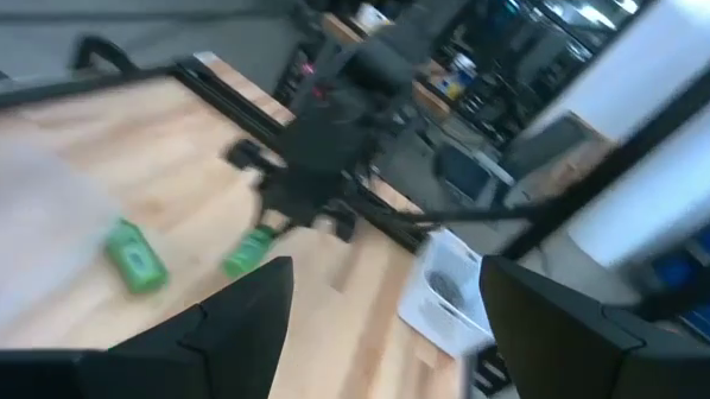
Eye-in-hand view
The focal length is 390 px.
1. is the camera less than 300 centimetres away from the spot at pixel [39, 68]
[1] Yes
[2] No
1
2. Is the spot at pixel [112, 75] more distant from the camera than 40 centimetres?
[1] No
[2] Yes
2
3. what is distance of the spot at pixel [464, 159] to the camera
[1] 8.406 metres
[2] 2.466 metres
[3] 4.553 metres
2
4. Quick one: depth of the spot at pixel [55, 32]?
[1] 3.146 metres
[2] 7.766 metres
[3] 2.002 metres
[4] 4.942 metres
3
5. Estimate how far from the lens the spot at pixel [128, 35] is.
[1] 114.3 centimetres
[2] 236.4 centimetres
2
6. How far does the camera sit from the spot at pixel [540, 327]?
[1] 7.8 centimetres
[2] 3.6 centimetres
1
